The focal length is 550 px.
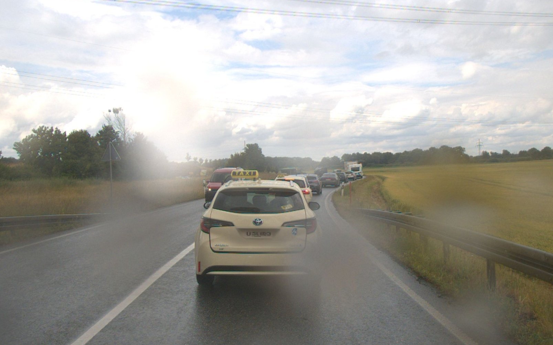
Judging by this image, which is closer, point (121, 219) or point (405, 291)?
point (405, 291)

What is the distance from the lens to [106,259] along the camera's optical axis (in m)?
10.1

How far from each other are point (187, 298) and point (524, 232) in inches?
611

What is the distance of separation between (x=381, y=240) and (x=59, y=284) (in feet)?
24.0

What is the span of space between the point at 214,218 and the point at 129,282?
189 cm

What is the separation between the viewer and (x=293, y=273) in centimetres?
682

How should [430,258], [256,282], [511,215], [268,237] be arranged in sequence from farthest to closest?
1. [511,215]
2. [430,258]
3. [256,282]
4. [268,237]

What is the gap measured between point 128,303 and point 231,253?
136 centimetres

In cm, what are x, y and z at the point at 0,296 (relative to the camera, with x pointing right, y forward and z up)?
(-273, 549, -117)

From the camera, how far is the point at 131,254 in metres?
10.8

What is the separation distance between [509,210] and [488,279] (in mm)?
24151

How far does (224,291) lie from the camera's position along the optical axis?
6.89m

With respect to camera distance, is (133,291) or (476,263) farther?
(476,263)

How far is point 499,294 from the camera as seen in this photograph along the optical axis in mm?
6709

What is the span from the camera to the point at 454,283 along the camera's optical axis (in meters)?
7.46

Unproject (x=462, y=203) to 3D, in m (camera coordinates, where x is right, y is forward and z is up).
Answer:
(11.63, 34.67, -1.89)

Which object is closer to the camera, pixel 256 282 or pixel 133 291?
pixel 133 291

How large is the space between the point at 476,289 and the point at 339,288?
1692 mm

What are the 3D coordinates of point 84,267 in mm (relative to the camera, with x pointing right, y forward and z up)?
(-3225, 9346, -1523)

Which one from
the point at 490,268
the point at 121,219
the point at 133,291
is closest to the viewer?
the point at 133,291

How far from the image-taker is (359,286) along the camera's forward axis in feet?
25.1

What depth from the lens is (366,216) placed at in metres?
18.9

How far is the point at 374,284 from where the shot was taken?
787 centimetres
